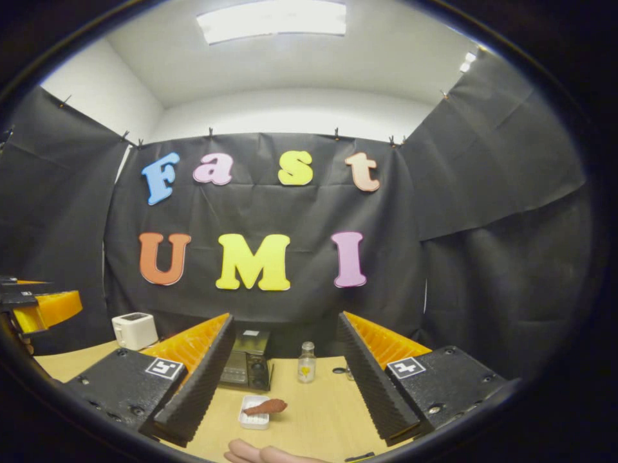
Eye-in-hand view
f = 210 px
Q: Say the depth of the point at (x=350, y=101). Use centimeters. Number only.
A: 187
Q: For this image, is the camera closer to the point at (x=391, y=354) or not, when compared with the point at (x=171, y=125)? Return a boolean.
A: true
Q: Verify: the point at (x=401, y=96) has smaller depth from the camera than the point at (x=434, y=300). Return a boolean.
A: false
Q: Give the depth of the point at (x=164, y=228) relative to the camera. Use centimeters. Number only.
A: 88
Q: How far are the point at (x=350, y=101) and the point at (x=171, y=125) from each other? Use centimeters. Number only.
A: 202
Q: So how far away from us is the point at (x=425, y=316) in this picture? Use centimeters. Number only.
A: 86
